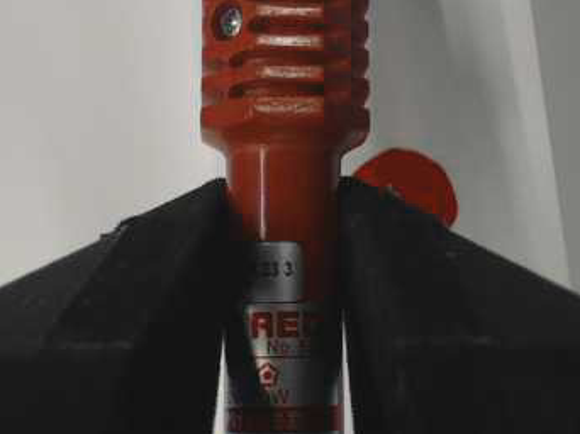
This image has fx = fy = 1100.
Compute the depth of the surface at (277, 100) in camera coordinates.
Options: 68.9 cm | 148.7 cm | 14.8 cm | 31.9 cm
14.8 cm
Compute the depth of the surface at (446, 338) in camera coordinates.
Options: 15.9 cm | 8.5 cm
8.5 cm
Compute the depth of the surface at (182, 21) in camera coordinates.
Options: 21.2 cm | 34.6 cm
21.2 cm
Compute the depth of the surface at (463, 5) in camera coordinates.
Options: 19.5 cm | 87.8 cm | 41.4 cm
19.5 cm
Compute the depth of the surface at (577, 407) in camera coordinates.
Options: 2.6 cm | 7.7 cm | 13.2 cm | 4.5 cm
7.7 cm
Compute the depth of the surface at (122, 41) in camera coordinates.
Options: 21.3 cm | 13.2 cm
21.3 cm
